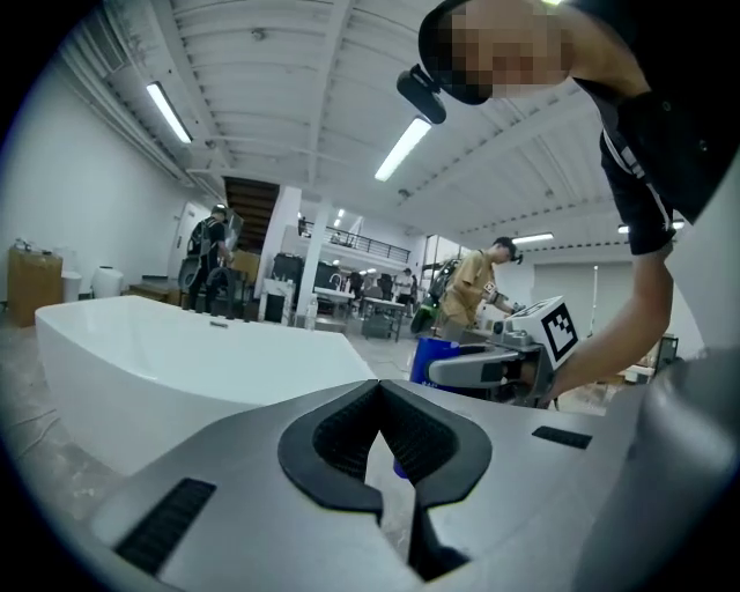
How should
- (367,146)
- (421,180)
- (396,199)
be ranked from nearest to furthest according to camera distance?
(367,146), (421,180), (396,199)

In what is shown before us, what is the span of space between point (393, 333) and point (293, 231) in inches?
140.03

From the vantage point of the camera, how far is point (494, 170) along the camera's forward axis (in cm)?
185.2

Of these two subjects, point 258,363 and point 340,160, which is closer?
point 258,363

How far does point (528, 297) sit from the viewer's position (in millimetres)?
3787

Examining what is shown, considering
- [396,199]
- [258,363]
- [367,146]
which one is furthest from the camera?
[396,199]

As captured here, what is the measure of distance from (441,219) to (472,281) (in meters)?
2.97

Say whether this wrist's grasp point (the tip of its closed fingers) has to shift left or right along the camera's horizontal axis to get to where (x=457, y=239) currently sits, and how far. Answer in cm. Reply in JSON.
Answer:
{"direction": "right", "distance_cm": 212.7}

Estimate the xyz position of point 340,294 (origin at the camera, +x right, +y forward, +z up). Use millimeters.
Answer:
(-599, 2981, 24)

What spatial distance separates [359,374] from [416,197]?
3.15 metres

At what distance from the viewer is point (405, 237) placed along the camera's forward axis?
5334mm

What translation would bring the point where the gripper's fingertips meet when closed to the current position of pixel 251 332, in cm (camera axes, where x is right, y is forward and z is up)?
(-61.5, 63.5, -12.8)

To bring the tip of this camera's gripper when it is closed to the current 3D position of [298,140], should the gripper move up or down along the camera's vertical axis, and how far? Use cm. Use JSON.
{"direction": "up", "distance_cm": 232.0}

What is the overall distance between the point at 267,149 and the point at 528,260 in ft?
20.82

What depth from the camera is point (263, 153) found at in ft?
7.10

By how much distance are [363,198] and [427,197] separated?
1301 millimetres

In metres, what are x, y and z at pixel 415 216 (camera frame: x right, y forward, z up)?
(0.924, 3.739, 1.805)

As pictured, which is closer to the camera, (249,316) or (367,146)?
(367,146)

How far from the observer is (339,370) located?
1.996ft

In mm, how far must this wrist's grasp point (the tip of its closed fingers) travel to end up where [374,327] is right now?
3481

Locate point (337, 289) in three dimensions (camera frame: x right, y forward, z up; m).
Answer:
(-0.718, 3.240, 0.113)

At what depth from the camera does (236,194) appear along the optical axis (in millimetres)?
2987

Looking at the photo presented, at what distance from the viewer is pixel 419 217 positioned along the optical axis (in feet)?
12.34

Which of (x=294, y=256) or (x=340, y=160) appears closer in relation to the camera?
(x=340, y=160)

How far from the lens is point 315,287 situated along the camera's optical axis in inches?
122.69

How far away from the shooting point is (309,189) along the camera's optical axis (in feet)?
9.49

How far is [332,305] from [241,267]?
1900 mm
